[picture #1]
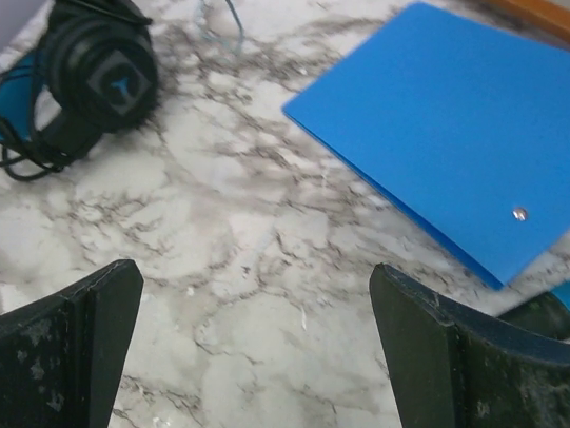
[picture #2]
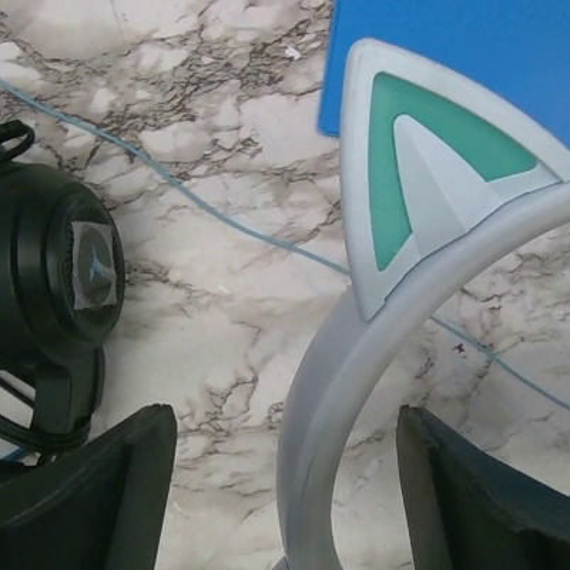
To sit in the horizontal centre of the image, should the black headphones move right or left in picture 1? Right
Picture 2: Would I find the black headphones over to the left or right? Left
